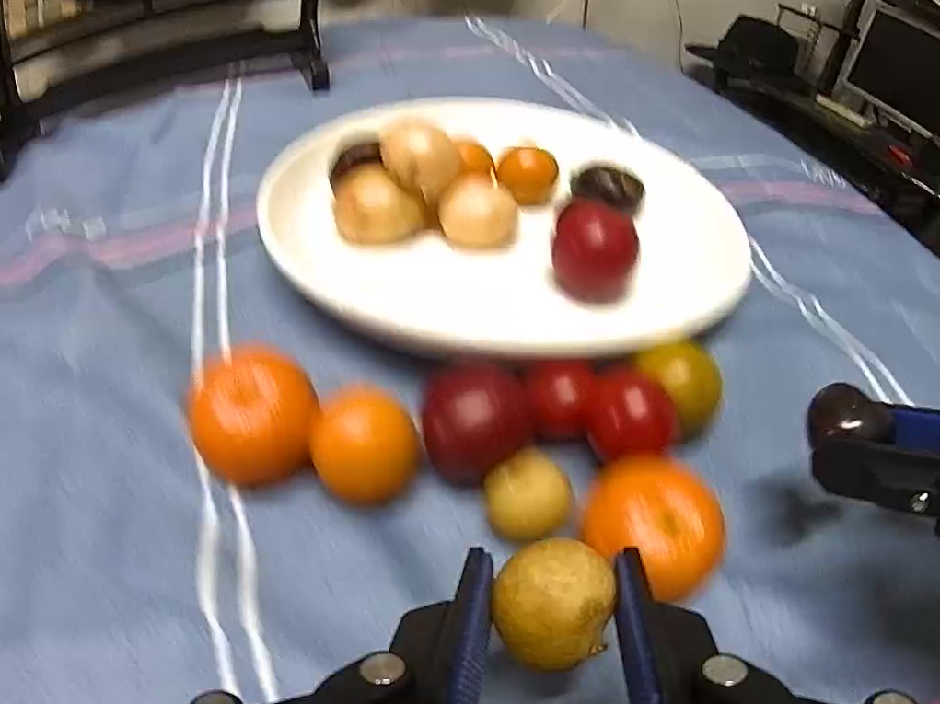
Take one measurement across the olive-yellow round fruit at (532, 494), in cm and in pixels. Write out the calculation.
Physical size ≈ 2.7 cm
Endpoints: (490, 523), (563, 474)
Size in the image = sqrt((563 - 490)^2 + (523 - 474)^2) = 88 px
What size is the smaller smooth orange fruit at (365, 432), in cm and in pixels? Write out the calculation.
Physical size ≈ 3.7 cm
Endpoints: (365, 386), (365, 505)
Size in the image = 505 - 386 = 119 px
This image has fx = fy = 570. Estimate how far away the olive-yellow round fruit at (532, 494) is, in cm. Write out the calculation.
Distance = focal length * physical size / size in the image = 570 * 2.7 / 88 = 17.5 cm
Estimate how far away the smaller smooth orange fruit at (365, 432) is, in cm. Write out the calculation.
Distance = focal length * physical size / size in the image = 570 * 3.7 / 119 = 17.7 cm
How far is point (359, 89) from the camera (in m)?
0.441
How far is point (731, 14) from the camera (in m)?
1.194
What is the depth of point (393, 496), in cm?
18.1
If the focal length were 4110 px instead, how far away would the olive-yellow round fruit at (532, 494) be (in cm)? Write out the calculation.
Distance = focal length * physical size / size in the image = 4110 * 2.7 / 88 = 126.1 cm
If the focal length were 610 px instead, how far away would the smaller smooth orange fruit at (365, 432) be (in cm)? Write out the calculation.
Distance = focal length * physical size / size in the image = 610 * 3.7 / 119 = 19.0 cm
